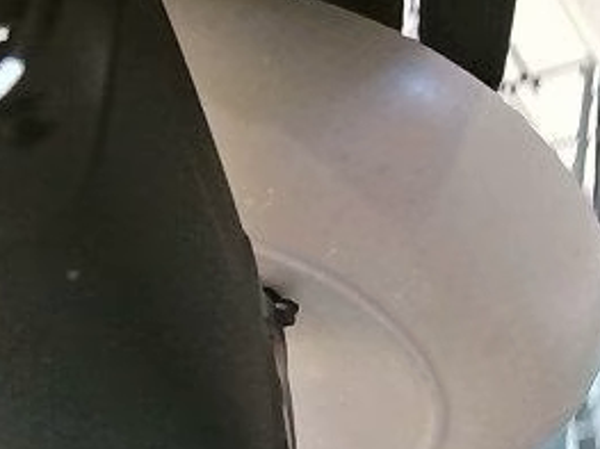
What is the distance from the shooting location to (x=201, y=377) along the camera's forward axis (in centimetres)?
6.5

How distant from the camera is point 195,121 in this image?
63 millimetres

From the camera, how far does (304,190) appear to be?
0.286ft

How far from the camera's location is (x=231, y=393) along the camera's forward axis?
0.226ft

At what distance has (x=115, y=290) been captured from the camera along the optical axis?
55mm

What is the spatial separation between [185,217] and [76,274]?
11 mm

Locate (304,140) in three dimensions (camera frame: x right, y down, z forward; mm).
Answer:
(1, -11, 86)

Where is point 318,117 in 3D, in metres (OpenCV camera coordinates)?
(0.002, -0.013, 0.087)

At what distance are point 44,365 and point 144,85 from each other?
0.025m

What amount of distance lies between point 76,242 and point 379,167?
4.7 cm

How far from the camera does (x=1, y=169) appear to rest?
0.047 meters

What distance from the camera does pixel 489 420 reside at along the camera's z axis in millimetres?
109

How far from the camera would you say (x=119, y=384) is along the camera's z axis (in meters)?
0.060

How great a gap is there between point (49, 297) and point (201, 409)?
0.068 ft

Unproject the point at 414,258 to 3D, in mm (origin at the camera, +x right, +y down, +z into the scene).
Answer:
(15, 5, 92)

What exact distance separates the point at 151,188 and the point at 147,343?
0.014 metres

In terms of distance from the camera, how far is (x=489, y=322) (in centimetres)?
9.9
